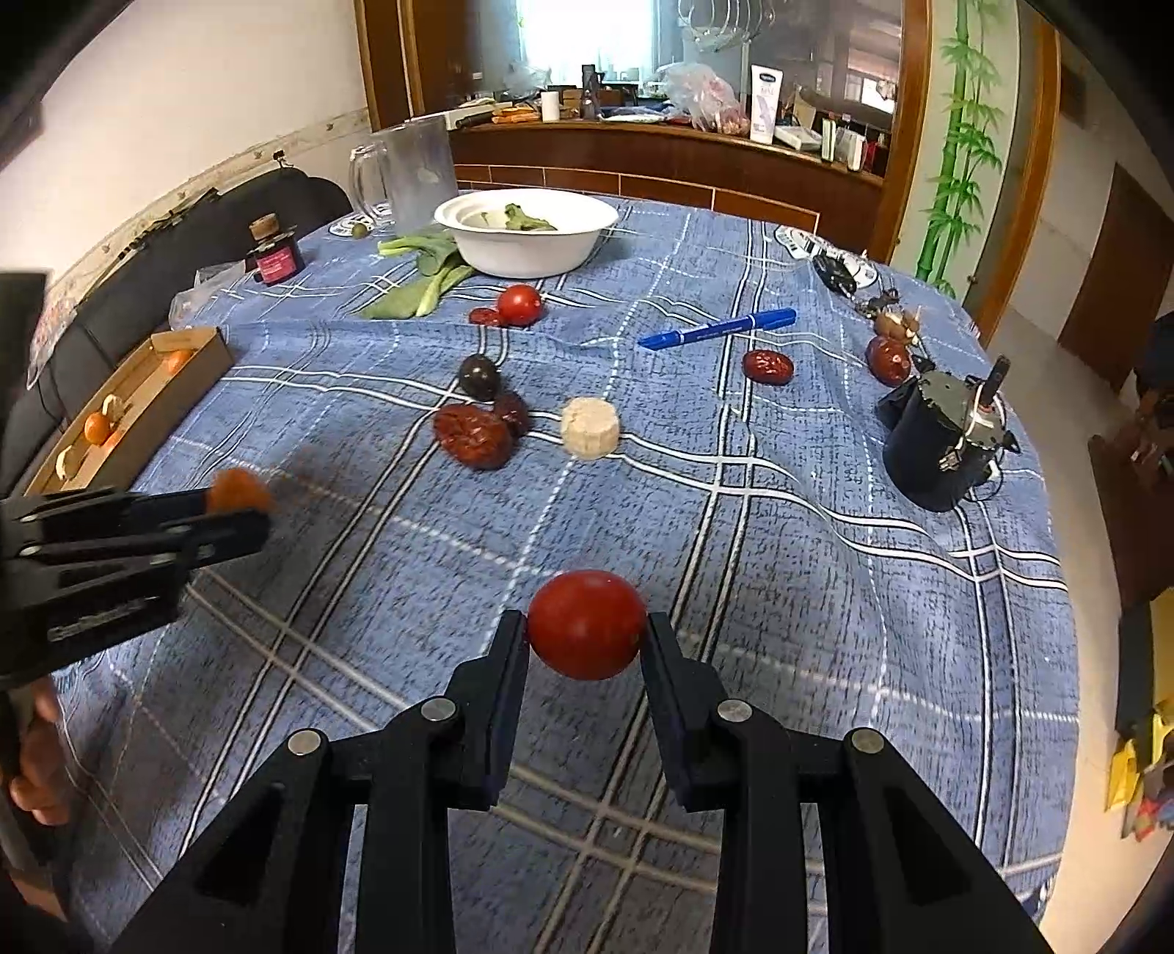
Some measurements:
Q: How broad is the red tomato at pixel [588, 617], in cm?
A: Just about 2.9 cm.
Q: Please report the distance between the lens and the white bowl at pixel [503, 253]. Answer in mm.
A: It's roughly 298 mm from the lens.
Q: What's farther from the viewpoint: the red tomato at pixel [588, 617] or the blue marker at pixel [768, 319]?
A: The blue marker is the more distant one.
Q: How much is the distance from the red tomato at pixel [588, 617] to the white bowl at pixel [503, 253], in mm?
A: Around 296 mm, point to point.
